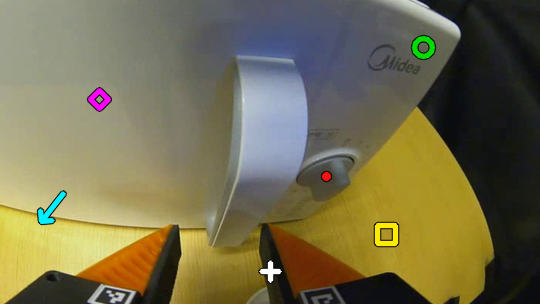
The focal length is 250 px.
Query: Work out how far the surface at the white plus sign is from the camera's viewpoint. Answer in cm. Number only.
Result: 10.3
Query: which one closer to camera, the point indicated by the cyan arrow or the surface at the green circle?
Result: surface at the green circle
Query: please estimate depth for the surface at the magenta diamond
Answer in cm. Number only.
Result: 7.7
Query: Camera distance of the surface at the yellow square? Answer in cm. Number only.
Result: 28.2
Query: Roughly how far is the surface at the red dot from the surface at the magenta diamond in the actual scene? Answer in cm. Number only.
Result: 12.8
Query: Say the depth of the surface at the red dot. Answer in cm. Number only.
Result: 14.7
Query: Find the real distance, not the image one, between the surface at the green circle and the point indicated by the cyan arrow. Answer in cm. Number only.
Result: 34.2
